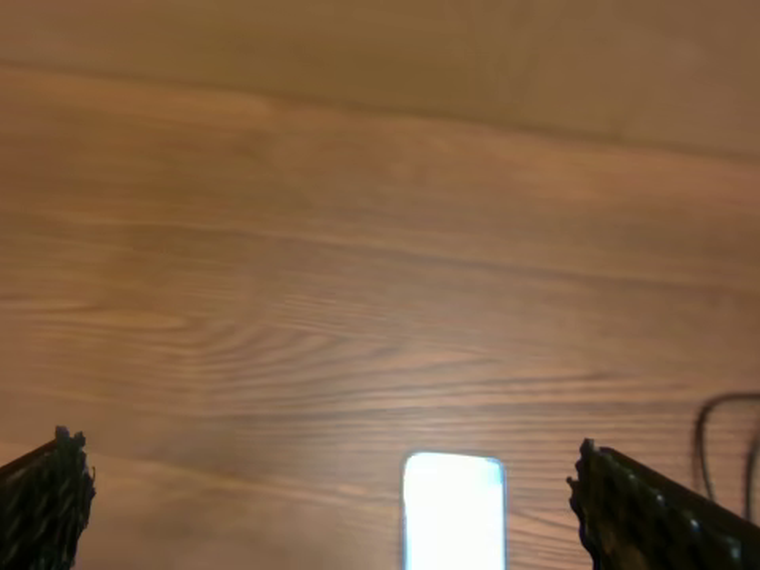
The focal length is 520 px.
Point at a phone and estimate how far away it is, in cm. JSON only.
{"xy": [453, 483], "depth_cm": 40.8}
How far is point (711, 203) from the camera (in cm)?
52.3
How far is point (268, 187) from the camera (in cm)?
50.9
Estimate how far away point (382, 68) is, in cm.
50.3
